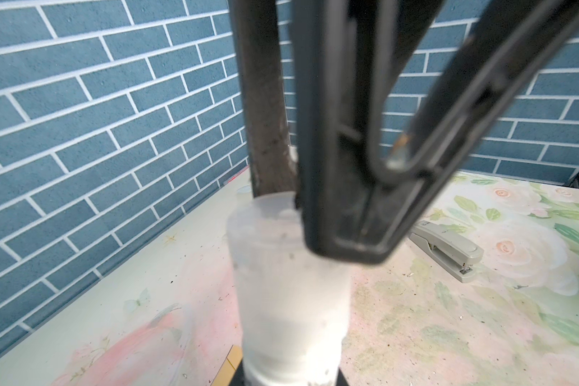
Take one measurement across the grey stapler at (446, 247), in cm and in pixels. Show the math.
True size ≈ 5.0 cm
Edge pixels: (436, 261), (457, 234)
Size in the image = √((457 − 436)² + (261 − 234)²) = 34 px
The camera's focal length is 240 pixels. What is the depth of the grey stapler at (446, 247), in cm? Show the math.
Distance from the camera = focal length × true size ÷ size in the image = 240 × 5.0 ÷ 34 = 35.3 cm
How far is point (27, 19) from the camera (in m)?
0.336
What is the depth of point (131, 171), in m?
0.494
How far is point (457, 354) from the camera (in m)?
0.287
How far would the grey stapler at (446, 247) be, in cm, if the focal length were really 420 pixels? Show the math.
Distance from the camera = focal length × true size ÷ size in the image = 420 × 5.0 ÷ 34 = 61.8 cm
